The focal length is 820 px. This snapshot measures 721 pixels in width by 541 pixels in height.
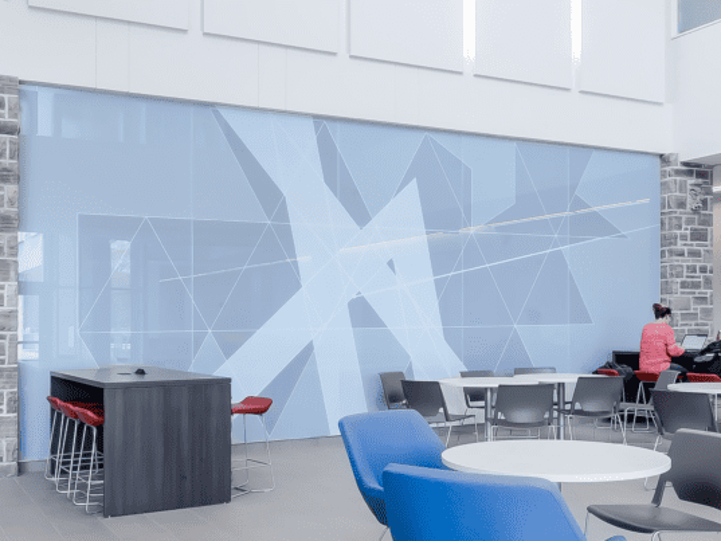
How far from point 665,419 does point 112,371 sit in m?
4.22

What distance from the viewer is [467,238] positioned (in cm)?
910

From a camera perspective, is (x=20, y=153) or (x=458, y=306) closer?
(x=20, y=153)

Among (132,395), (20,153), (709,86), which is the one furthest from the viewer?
(709,86)

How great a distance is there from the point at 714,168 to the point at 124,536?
30.2 ft

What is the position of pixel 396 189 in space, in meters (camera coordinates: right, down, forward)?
(0.39, -0.86, 8.74)

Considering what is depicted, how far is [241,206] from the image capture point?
25.9 ft

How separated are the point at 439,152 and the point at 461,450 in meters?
5.94

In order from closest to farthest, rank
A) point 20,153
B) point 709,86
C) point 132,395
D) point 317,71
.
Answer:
point 132,395
point 20,153
point 317,71
point 709,86

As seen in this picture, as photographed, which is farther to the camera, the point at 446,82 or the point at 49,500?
the point at 446,82

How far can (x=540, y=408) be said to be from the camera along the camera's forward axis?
6.54 m

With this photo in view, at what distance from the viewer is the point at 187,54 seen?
25.1 feet

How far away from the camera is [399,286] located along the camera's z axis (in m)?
8.69

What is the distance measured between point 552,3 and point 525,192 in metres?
2.32

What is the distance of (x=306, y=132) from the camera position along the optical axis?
8.28 meters

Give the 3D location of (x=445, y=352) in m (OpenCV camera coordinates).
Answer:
(0.93, 0.90, 8.95)

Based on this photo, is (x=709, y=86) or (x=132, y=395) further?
(x=709, y=86)

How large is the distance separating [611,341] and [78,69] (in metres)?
6.80

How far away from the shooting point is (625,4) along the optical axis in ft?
33.5

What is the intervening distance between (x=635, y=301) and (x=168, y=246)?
19.5 feet

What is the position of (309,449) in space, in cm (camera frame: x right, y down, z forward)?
(-50, 175, 801)

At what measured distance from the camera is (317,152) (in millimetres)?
8321

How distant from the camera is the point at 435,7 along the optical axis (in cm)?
892
